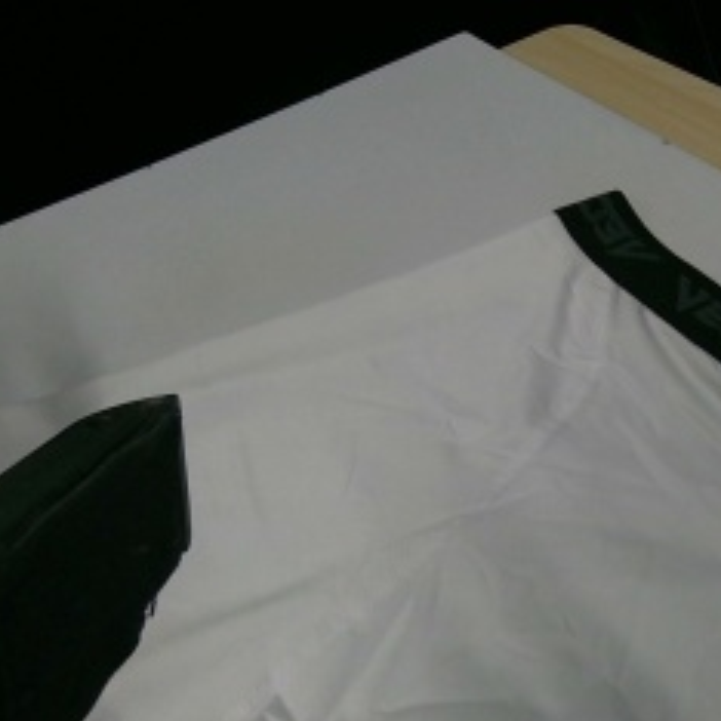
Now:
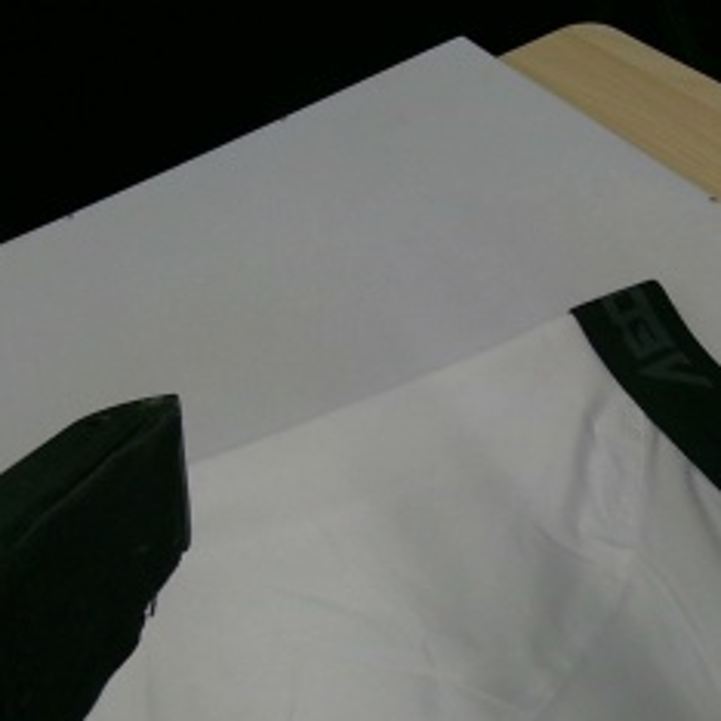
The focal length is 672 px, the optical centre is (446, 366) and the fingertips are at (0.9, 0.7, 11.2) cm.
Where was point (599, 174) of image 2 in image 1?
[576, 124]
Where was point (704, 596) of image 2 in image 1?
[651, 384]
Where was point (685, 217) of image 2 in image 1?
[643, 153]
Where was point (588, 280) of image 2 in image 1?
[567, 194]
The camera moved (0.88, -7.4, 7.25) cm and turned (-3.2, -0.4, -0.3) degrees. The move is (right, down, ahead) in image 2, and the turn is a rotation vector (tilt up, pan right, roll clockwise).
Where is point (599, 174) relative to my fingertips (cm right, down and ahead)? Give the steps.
In image 1: (576, 124)
Lens distortion: small
Without the rotation = (576, 124) rotated by (3.2, 0.4, 0.3) degrees = (585, 81)
Parallax in y = 81 - 174 = -93 px
Pixels from centre = 81 - 366 = -285 px
Depth = (focal length · move down - pixels from centre · move ahead) / parallax = (672 · (-7.4) - (-285) · 7.25) / (-93) = (-4972.8 - (-2066.25)) / (-93) = -2906.55 / (-93) = 31.3 cm
Right of the camera = (x - centre x) · depth / focal length = (599 - 446) · 31.3 / 672 = 7.1 cm
Down from the camera = (y - centre y) · depth / focal length = (174 - 366) · 31.3 / 672 = -8.9 cm
Offset = (right, down, depth) - fingertips = (7.1, -8.9, 31.3) - (0.9, 0.7, 11.2) = (6.2, -9.6, 20.1) cm
Would the fingertips close on that exact spot? no
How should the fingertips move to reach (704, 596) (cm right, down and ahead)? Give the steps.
In image 1: (651, 384)
Lens distortion: small
Without the rotation = (651, 384) rotated by (3.2, 0.4, 0.3) degrees = (656, 348)
Parallax in y = 348 - 596 = -248 px
Pixels from centre = 348 - 366 = -18 px
Depth = (focal length · move down - pixels from centre · move ahead) / parallax = (672 · (-7.4) - (-18) · 7.25) / (-248) = (-4972.8 - (-130.5)) / (-248) = -4842.3 / (-248) = 19.5 cm
Right of the camera = (x - centre x) · depth / focal length = (704 - 446) · 19.5 / 672 = 7.5 cm
Down from the camera = (y - centre y) · depth / focal length = (596 - 366) · 19.5 / 672 = 6.7 cm
Offset = (right, down, depth) - fingertips = (7.5, 6.7, 19.5) - (0.9, 0.7, 11.2) = (6.6, 6.0, 8.3) cm
Would the fingertips close on that exact spot? no
